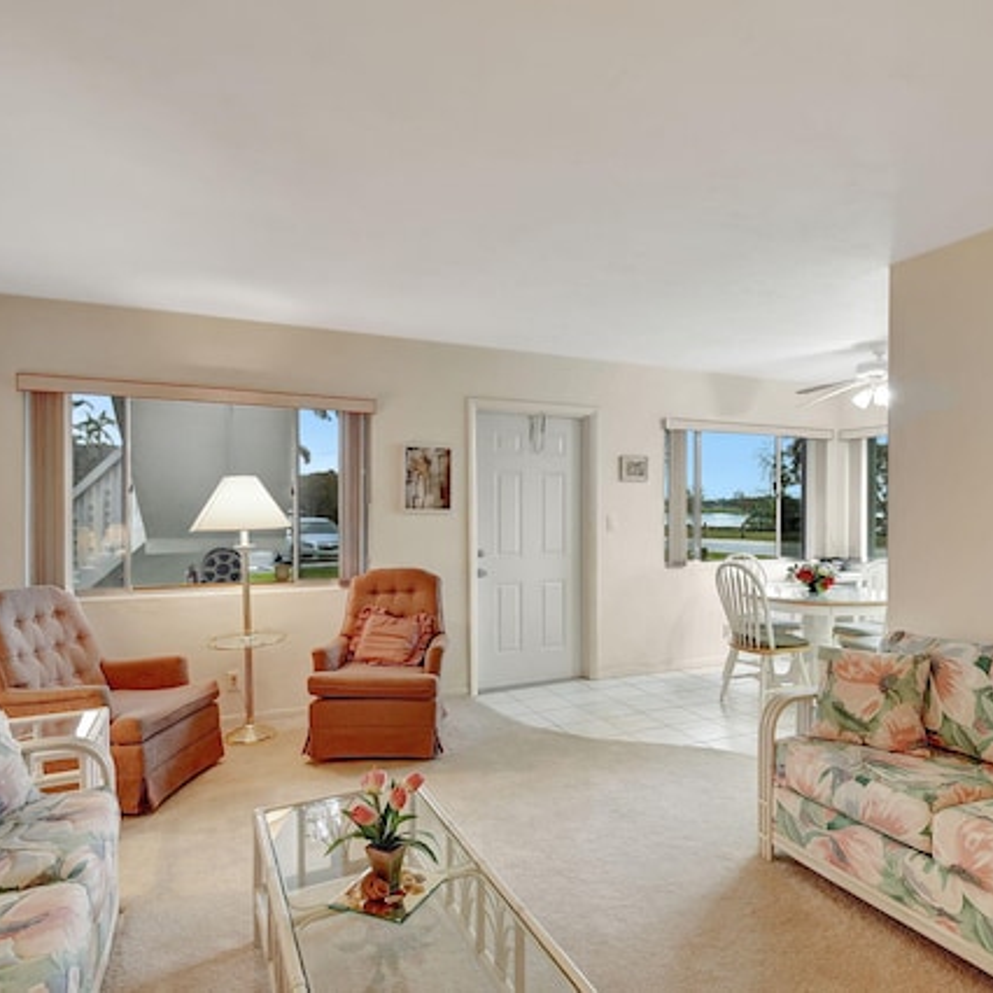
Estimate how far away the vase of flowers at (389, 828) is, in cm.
183.0
